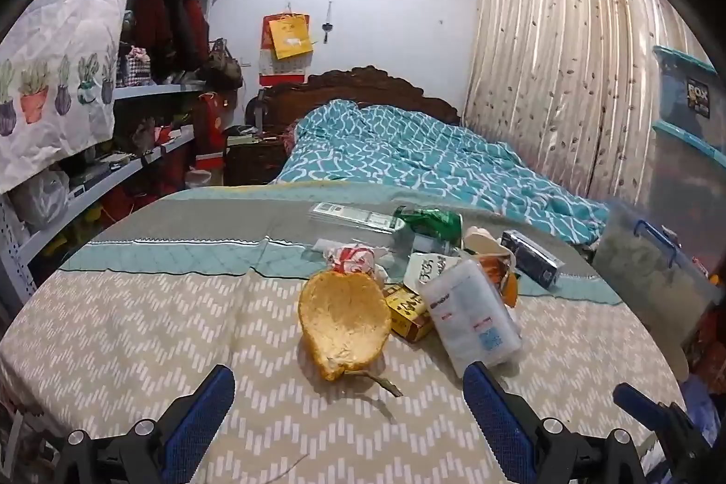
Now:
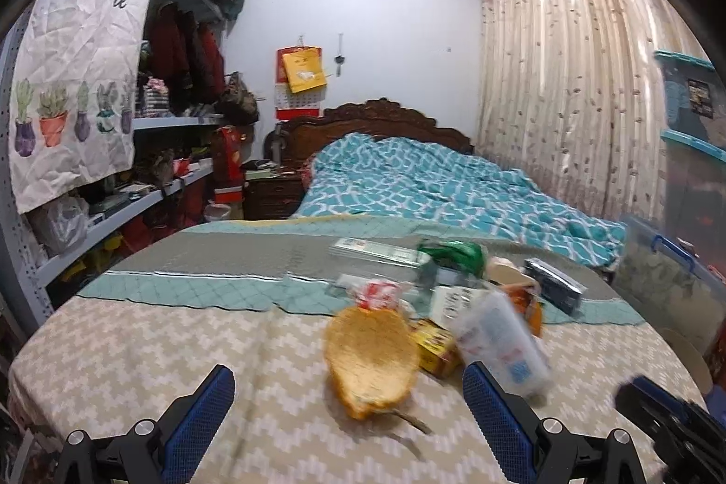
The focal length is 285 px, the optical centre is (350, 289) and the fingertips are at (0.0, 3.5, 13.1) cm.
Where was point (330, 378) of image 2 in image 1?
[304, 341]
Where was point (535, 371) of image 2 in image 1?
[506, 340]
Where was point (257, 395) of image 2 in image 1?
[234, 357]
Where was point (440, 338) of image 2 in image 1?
[413, 303]
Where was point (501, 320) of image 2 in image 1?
[474, 288]
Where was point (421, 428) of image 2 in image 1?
[392, 391]
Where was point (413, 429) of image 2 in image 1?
[385, 391]
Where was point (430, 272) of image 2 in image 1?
[405, 238]
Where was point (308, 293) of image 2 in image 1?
[285, 257]
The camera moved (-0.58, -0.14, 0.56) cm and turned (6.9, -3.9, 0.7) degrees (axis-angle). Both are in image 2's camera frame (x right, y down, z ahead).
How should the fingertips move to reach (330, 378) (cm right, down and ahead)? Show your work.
In image 1: (304, 341)
Lens distortion: small
With the camera's turn undone = (304, 341) rotated by (-6.9, 3.9, -0.7) degrees = (324, 377)
Disparity in x = 324 − 330 = -6 px, too small to triangulate
Depth by eye ≈ 25.1 cm
Right of the camera ≈ -1.8 cm
Down from the camera ≈ 8.1 cm
From the fingertips = (right, down, depth) − fingertips = (-1.8, 8.1, 25.1) − (0.0, 3.5, 13.1) = (-1.8, 4.6, 12.0) cm
Between the fingers? no
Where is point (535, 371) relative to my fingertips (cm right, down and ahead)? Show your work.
In image 1: (506, 340)
Lens distortion: too large to triangulate
Depth by eye ≈ 18.7 cm
Right of the camera ≈ 14.9 cm
Down from the camera ≈ 6.6 cm
From the fingertips = (right, down, depth) − fingertips = (14.9, 6.6, 18.7) − (0.0, 3.5, 13.1) = (14.9, 3.1, 5.6) cm
Between the fingers? no
